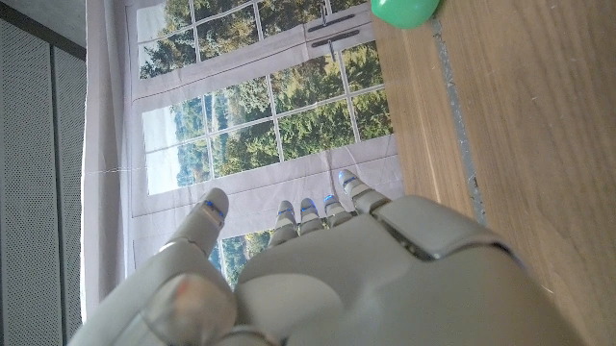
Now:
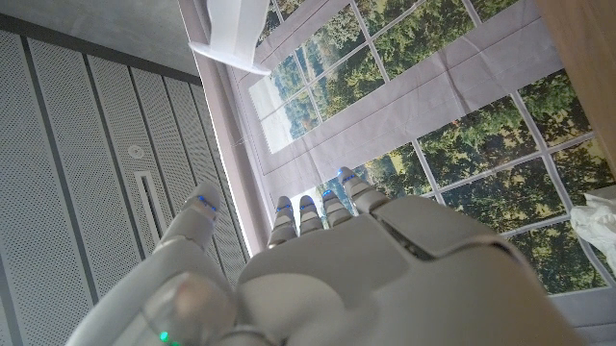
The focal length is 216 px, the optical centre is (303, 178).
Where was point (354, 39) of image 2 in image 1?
[262, 110]
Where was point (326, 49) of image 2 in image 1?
[235, 108]
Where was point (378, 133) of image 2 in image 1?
[264, 207]
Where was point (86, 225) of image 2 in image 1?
out of view
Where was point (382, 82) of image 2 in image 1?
[278, 159]
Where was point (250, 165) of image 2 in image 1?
[119, 200]
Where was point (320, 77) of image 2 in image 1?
[223, 132]
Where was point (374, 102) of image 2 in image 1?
[267, 176]
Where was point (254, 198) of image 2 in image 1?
[112, 242]
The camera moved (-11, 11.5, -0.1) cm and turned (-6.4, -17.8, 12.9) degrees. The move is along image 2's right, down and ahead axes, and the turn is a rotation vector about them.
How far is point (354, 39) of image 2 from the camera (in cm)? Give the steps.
Same point in image 1: (262, 110)
Lens distortion: small, but non-square pixels can throw off triangulation
Estimated depth ≈ 57.2 cm
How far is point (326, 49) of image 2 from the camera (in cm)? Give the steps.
Same point in image 1: (235, 108)
Lens distortion: small, but non-square pixels can throw off triangulation
Estimated depth ≈ 60.9 cm
